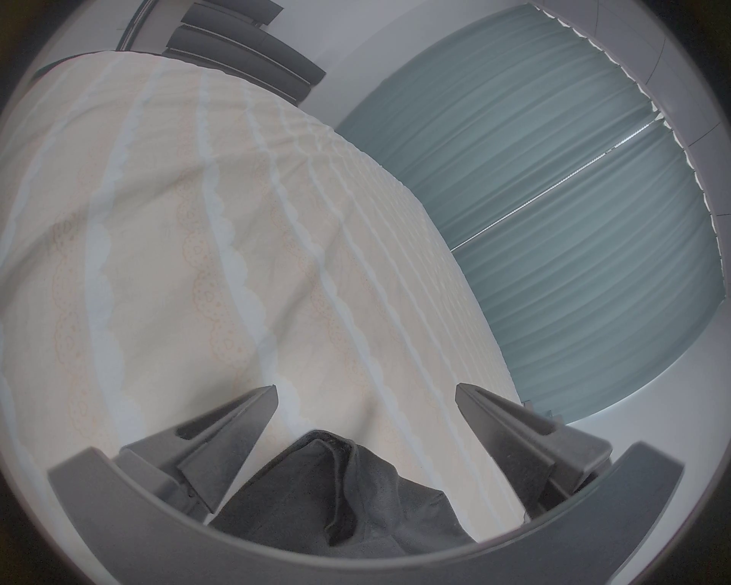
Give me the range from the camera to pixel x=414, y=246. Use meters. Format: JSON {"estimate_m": 0.446}
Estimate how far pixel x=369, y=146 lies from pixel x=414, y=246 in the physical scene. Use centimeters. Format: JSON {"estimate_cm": 160.0}
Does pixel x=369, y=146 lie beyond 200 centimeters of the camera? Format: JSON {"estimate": false}
